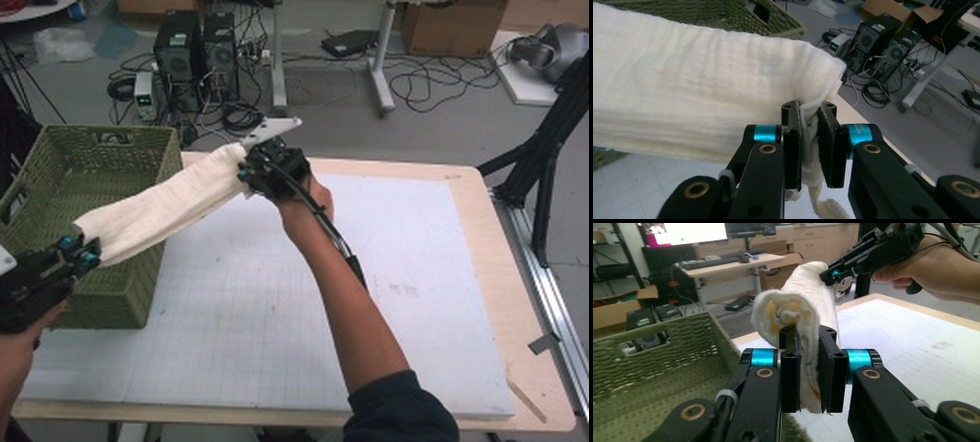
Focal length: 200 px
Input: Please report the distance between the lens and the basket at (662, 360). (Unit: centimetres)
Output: About 41.8 cm from the camera.
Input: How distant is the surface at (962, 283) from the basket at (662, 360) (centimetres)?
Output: approx 52.4 cm
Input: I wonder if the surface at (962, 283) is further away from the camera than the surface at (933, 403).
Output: no
